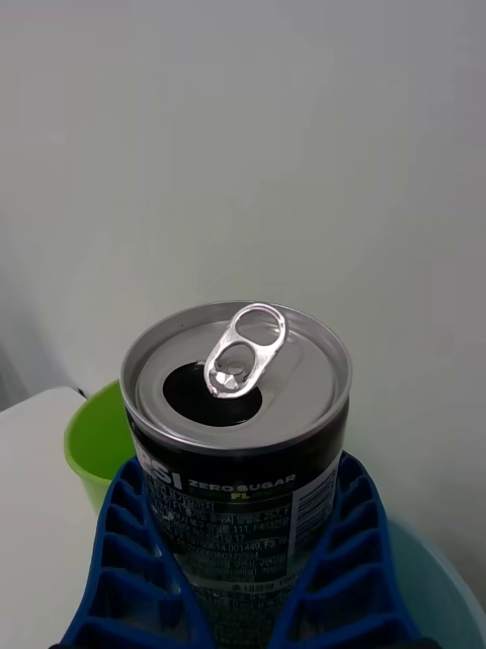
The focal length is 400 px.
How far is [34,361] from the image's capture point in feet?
3.229

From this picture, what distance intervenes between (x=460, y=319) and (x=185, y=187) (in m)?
0.236

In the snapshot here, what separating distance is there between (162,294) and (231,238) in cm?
14.1

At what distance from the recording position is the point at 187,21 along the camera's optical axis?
0.267m

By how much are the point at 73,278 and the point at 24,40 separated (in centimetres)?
29.6

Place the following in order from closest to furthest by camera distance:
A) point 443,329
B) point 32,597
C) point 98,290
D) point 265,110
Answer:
point 443,329 < point 265,110 < point 32,597 < point 98,290

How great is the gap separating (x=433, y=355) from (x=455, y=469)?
87 millimetres

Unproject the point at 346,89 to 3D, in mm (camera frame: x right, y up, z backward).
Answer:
(59, 129, -214)

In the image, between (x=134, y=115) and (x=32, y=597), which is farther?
(x=32, y=597)

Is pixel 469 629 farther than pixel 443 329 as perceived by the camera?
No

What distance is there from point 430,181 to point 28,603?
539mm

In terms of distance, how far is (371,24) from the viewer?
0.635ft

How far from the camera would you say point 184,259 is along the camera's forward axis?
0.382 metres

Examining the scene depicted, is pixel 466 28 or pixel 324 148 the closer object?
pixel 466 28

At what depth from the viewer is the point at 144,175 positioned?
37.3 cm

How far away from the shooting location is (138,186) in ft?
1.269

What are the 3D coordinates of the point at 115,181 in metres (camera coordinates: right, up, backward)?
(-0.127, 0.152, -0.410)

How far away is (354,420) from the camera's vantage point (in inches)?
12.30

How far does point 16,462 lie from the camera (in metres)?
0.644

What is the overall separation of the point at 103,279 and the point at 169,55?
30.3 cm

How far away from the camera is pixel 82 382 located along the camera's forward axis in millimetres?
793

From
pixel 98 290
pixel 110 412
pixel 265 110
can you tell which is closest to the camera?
pixel 265 110

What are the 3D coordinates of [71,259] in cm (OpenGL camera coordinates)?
(-24.3, 9.9, -57.6)
